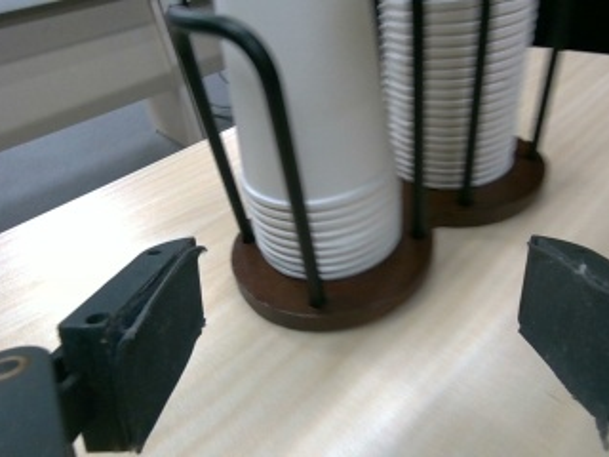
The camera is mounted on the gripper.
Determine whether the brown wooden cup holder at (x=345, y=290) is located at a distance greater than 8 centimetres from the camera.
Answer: yes
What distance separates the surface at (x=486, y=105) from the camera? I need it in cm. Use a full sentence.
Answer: The camera is separated from the surface at (x=486, y=105) by 20.1 centimetres.
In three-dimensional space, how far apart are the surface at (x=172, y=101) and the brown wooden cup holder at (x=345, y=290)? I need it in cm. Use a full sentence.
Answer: The straight-line distance between the surface at (x=172, y=101) and the brown wooden cup holder at (x=345, y=290) is 157.3 centimetres.
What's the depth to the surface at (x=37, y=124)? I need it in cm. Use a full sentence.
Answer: In this image, the depth of the surface at (x=37, y=124) is roughly 130.2 centimetres.
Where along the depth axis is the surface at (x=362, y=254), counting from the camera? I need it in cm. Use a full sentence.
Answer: Relative to the camera, the surface at (x=362, y=254) sits at a depth of 18.5 centimetres.
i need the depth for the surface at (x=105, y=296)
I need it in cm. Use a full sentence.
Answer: The camera sees the surface at (x=105, y=296) at a depth of 7.2 centimetres.
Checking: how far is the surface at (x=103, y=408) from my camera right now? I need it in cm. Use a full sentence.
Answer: The distance between the lens and the surface at (x=103, y=408) is 6.7 centimetres.
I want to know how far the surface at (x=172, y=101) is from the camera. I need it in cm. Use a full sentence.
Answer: The distance from the camera to the surface at (x=172, y=101) comes out to 158.4 centimetres.
